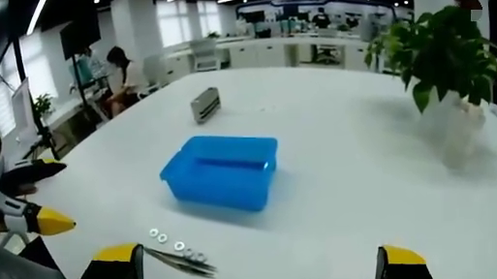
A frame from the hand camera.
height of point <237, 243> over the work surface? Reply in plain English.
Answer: Its height is 0.000 m.
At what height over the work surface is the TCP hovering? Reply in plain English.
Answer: The tips are 0.114 m up.
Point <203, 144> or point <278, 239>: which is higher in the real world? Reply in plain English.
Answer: It's point <203, 144>.
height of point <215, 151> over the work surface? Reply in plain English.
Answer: Its height is 0.024 m.
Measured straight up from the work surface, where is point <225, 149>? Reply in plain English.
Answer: It's 0.031 m up.
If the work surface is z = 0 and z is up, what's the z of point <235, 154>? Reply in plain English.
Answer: Its height is 0.021 m.
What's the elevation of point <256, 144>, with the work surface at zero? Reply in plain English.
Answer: It's 0.043 m up.
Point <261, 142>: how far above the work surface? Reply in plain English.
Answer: Its height is 0.048 m.
